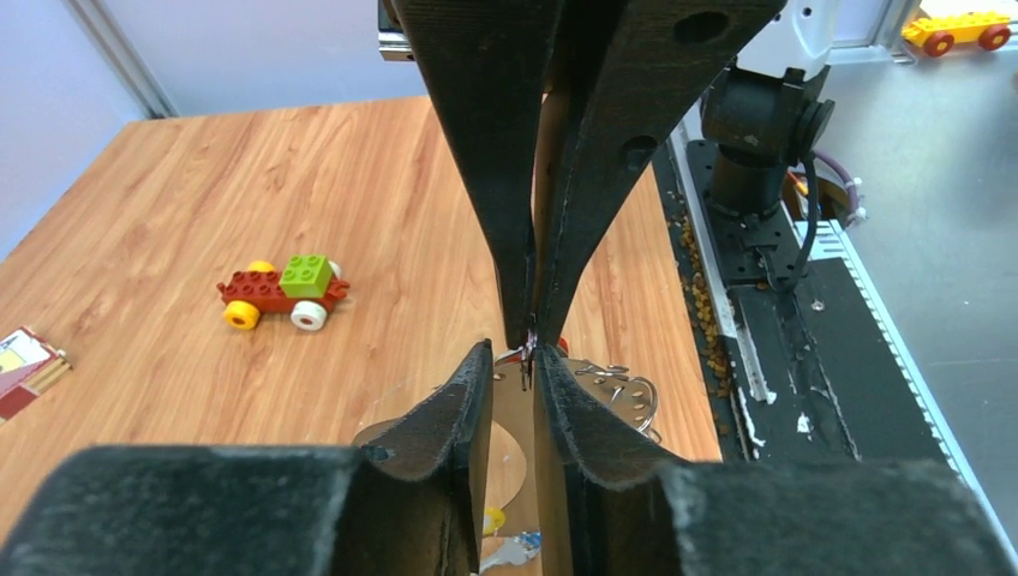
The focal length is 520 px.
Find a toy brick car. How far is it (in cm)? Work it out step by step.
Pixel: (301, 293)
Edge pixels: (221, 292), (346, 292)
Span in pixels = 346 − 221 = 125 px
Physical span ≈ 11.0 cm
Depth = focal length × physical span ÷ span in pixels = 520 × 11.0 ÷ 125 = 45.8 cm
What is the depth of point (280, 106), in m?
0.776
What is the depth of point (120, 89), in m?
0.721
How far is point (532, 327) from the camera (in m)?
0.151
